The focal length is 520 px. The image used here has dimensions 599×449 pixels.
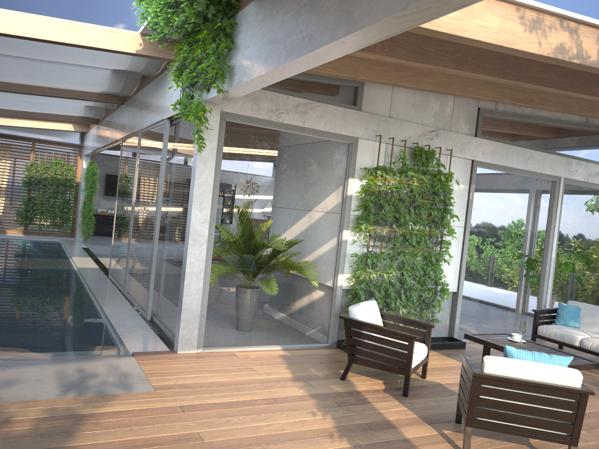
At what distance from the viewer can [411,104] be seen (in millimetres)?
6846

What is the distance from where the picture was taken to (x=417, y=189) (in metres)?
6.75

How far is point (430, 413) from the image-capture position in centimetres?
459

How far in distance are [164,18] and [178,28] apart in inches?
7.8

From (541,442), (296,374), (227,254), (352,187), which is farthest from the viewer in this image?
(352,187)

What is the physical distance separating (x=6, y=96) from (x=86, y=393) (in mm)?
8579

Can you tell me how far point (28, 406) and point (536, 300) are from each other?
24.1ft

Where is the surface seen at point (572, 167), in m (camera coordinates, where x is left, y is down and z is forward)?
(-4.44, -0.93, 8.43)

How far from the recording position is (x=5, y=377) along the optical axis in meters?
4.41

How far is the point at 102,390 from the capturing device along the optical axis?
14.3 ft

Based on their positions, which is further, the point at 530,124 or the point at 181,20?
the point at 530,124

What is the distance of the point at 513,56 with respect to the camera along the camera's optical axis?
5.69 metres

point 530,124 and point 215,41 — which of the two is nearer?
point 215,41

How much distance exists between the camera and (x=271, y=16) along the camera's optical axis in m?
4.04

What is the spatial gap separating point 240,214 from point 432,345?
3.17 m

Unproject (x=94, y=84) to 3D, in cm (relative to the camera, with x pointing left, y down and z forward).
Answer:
(358, -245, 905)

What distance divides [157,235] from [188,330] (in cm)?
183

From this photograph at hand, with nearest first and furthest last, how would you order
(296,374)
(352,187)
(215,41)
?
(215,41) → (296,374) → (352,187)

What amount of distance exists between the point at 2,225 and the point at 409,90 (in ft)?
57.5

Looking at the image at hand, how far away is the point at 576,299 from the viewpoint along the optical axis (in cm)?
881

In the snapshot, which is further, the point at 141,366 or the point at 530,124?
the point at 530,124

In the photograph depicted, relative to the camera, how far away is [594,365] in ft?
17.7

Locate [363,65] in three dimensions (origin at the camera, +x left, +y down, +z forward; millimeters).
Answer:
(-719, -1790, 5826)
